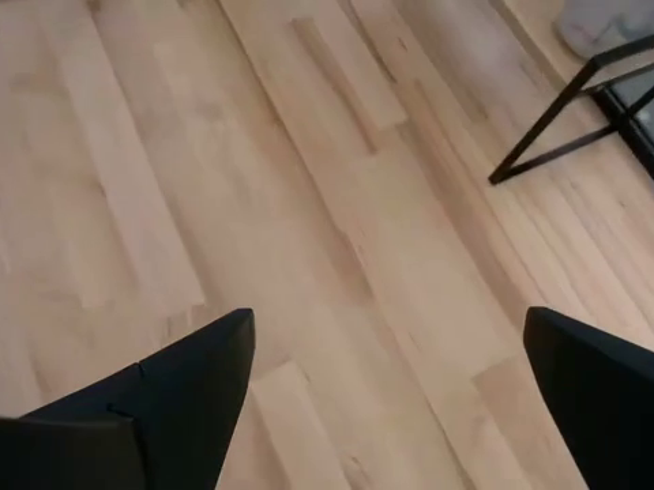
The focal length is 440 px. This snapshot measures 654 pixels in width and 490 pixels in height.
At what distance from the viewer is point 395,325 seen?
0.409 metres

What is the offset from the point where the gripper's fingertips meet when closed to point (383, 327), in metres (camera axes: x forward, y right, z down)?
(0.299, 0.036, 0.057)

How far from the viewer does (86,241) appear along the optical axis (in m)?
0.401

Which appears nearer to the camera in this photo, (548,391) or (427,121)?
(548,391)

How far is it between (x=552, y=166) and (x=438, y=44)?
0.688ft

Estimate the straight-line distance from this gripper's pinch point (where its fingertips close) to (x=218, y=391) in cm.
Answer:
4.5

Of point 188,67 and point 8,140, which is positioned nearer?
point 8,140

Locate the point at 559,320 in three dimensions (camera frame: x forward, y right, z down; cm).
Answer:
(9.0, 4.9, 1.6)

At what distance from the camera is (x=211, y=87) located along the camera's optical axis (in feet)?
1.570

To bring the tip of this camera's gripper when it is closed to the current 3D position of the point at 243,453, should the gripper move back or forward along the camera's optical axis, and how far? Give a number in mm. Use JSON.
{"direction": "forward", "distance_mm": 246}

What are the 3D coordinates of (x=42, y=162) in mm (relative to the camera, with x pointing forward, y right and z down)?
(423, -262, -76)

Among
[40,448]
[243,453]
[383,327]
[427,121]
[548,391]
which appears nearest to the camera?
[40,448]

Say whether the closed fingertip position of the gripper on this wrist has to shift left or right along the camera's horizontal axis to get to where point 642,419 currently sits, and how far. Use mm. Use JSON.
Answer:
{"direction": "right", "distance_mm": 33}

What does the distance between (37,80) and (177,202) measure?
0.633 ft

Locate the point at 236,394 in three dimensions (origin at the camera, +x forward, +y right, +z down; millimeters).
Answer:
(95, -19, 32)

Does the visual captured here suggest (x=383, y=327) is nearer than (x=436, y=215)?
Yes

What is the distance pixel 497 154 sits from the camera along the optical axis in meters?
0.500

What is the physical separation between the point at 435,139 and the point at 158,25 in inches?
13.12

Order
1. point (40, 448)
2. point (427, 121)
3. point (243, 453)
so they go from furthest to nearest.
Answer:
1. point (427, 121)
2. point (243, 453)
3. point (40, 448)

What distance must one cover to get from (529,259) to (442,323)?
0.127 metres

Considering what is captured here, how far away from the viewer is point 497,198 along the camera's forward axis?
1.567ft

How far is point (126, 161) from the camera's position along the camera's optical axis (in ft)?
1.424

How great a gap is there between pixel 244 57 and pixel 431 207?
0.267m

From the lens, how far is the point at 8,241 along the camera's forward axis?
39.2 cm

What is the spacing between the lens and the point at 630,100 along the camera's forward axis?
0.536 m

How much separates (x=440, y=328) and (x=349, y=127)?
0.236 metres

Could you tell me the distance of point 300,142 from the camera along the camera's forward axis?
1.538 feet
